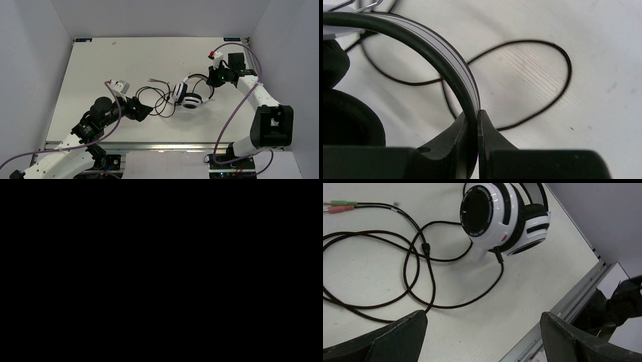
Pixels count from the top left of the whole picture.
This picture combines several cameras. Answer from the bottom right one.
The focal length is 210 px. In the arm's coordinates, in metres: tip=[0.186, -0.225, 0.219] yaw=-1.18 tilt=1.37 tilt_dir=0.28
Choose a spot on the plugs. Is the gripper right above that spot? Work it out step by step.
Plugs: pixel (342, 208)
Where the gripper would land: (416, 356)
Offset right in the picture ≈ -0.151 m
Offset up in the picture ≈ 0.208 m
Picture right, in the arm's axes = (cos(yaw), sin(yaw)) = (cos(-1.18), sin(-1.18)) = (0.381, -0.925)
Picture up, in the arm's axes = (-sin(yaw), cos(yaw)) = (0.925, 0.381)
Move = offset right × picture right + offset up × picture up = -0.151 × (0.381, -0.925) + 0.208 × (0.925, 0.381) = (0.135, 0.219) m
Goal = tip + move = (0.186, -0.225) + (0.135, 0.219) = (0.321, -0.006) m
Length of the move = √(0.135² + 0.219²) = 0.257 m
Lined up (within 0.02 m)? 0.257 ≥ 0.02, so no
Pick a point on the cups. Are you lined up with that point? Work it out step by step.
Cups: pixel (502, 210)
Where the gripper would land: (416, 356)
Offset right in the picture ≈ 0.039 m
Offset up in the picture ≈ 0.154 m
Picture right, in the arm's axes = (cos(yaw), sin(yaw)) = (cos(-1.18), sin(-1.18)) = (0.381, -0.925)
Picture up, in the arm's axes = (-sin(yaw), cos(yaw)) = (0.925, 0.381)
Move = offset right × picture right + offset up × picture up = 0.039 × (0.381, -0.925) + 0.154 × (0.925, 0.381) = (0.157, 0.023) m
Goal = tip + move = (0.186, -0.225) + (0.157, 0.023) = (0.343, -0.202) m
Length of the move = √(0.157² + 0.023²) = 0.159 m
Lined up (within 0.02 m)? 0.159 ≥ 0.02, so no
